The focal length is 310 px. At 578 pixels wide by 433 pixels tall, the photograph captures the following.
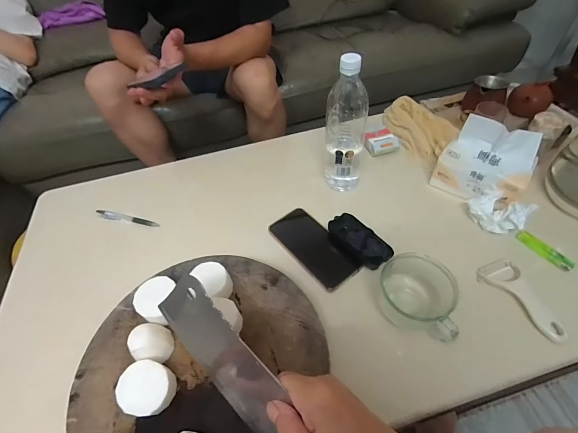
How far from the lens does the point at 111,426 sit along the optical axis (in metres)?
0.35

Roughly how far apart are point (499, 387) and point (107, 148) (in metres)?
1.34

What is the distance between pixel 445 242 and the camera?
526 millimetres

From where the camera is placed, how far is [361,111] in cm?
49.8

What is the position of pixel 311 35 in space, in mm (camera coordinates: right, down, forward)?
(90, -710, 1216)

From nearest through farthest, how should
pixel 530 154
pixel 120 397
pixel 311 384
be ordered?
pixel 311 384 → pixel 120 397 → pixel 530 154

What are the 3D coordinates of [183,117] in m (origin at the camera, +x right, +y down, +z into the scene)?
(-0.360, -0.337, 1.058)

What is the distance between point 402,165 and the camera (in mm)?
647

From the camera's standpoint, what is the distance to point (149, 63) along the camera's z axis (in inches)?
26.40

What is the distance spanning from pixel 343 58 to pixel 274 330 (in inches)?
15.45

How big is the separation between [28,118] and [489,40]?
1.65m

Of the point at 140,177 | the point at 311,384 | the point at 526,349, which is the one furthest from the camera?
the point at 140,177

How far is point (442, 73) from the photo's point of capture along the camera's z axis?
1.26 m

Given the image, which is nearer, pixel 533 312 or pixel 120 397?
pixel 120 397

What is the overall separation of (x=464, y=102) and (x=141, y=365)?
2.689ft

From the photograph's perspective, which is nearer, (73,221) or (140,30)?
(73,221)

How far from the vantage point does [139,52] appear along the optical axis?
2.899ft

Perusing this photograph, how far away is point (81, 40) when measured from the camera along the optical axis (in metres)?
1.26

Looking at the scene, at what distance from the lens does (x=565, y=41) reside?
1.44 metres

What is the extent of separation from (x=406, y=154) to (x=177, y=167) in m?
0.53

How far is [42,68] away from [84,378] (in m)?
1.32

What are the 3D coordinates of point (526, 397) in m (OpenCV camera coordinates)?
(0.585, 0.448, 0.768)
